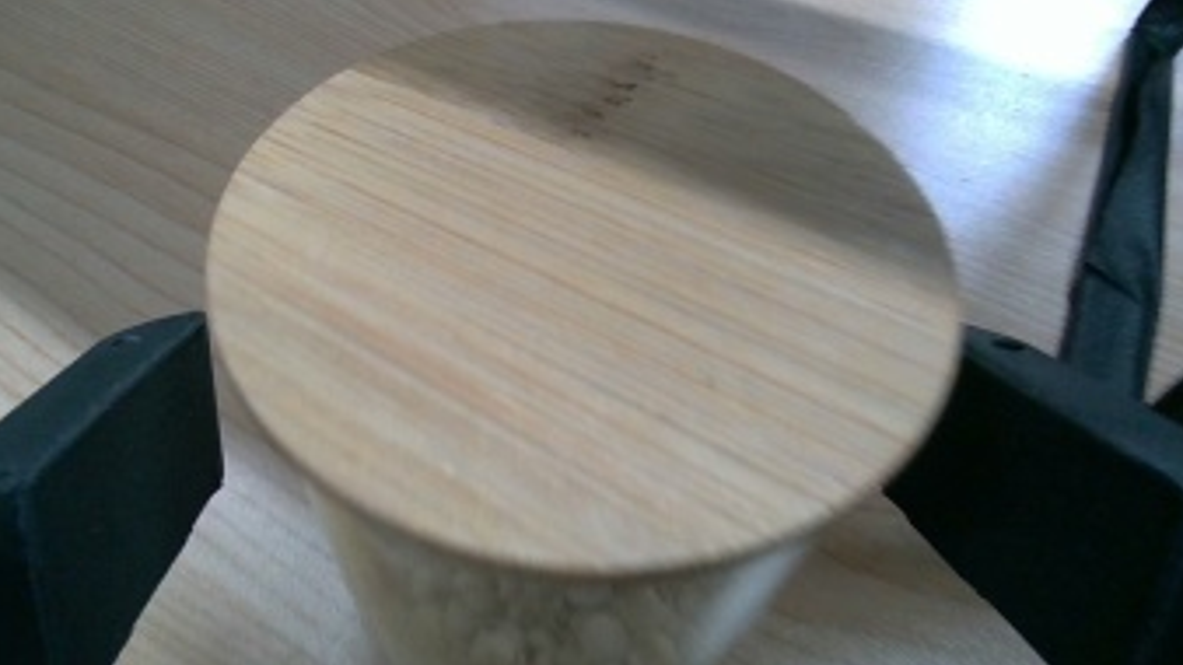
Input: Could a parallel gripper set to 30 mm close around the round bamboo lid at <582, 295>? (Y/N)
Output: N.
